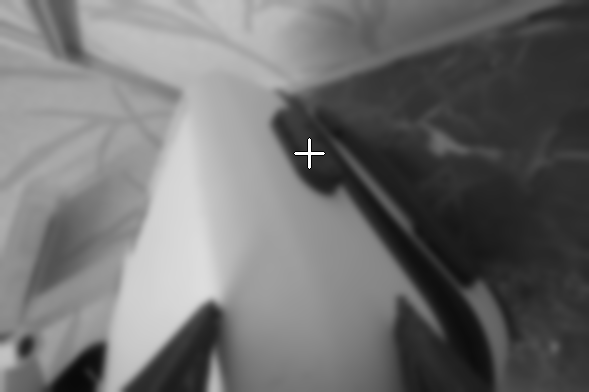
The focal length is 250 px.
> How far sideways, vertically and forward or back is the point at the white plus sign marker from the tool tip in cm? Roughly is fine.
1 centimeter right, 3 centimeters up and 8 centimeters forward
